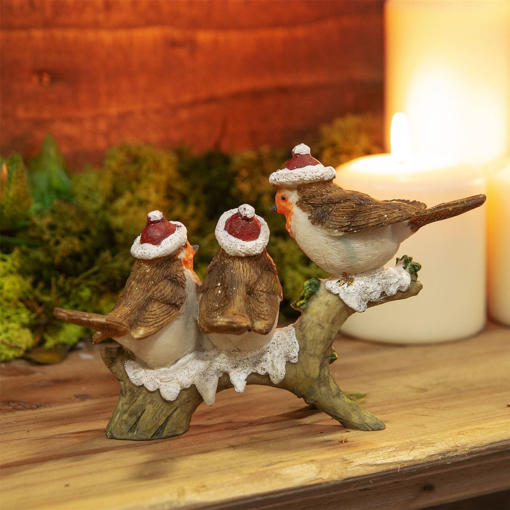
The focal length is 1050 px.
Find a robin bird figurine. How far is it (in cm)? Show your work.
Pixel: (349, 216)
Opposite edges: (275, 201), (479, 206)
Size in the image = √((479 − 275)² + (206 − 201)²) = 204 px
True size ≈ 7.5 cm
Distance from the camera = focal length × true size ÷ size in the image = 1050 × 7.5 ÷ 204 = 38.6 cm
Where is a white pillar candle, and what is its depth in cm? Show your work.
Pixel: (428, 248)
Opposite edges: (404, 136), (439, 340)
Size in the image = √((439 − 404)² + (340 − 136)²) = 207 px
True size ≈ 9.6 cm
Distance from the camera = focal length × true size ÷ size in the image = 1050 × 9.6 ÷ 207 = 48.7 cm
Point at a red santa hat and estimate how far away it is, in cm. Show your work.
Pixel: (301, 169)
Opposite edges: (269, 176), (331, 166)
Size in the image = √((331 − 269)² + (176 − 166)²) = 63 px
True size ≈ 2.3 cm
Distance from the camera = focal length × true size ÷ size in the image = 1050 × 2.3 ÷ 63 = 38.3 cm
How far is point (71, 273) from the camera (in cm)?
50.9
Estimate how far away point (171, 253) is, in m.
0.386
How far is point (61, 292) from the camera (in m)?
0.501
